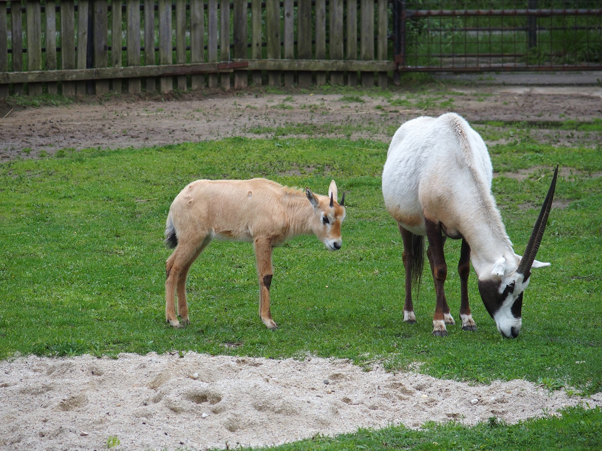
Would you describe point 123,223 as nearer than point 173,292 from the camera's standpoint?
No

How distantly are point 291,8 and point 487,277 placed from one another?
902 inches

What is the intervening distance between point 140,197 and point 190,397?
42.6 feet

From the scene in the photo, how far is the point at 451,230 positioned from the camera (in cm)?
1435

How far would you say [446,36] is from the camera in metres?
43.4

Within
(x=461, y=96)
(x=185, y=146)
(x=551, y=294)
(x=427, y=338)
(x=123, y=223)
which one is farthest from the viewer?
(x=461, y=96)

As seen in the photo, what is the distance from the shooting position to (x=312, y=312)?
52.2 ft

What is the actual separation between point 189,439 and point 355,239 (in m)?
11.2

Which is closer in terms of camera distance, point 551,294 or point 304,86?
point 551,294

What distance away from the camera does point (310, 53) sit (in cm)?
3606

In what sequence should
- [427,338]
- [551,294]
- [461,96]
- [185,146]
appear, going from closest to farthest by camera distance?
1. [427,338]
2. [551,294]
3. [185,146]
4. [461,96]

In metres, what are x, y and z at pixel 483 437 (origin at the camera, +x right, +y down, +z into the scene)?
(1.27, 1.47, 10.07)

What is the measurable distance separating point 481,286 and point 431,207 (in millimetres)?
1237

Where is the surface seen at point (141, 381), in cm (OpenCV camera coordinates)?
(-130, 127, 1185)

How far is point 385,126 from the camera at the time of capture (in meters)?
30.4

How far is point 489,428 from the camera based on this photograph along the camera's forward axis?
10.4 metres

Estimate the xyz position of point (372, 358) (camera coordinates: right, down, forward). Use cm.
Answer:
(65, 121, 1320)

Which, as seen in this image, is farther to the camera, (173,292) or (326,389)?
(173,292)

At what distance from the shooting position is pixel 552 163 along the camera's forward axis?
26.9 meters

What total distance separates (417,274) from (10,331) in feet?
15.7

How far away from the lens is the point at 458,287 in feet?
59.3

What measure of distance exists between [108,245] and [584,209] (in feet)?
25.6

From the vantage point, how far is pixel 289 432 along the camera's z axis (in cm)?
1037
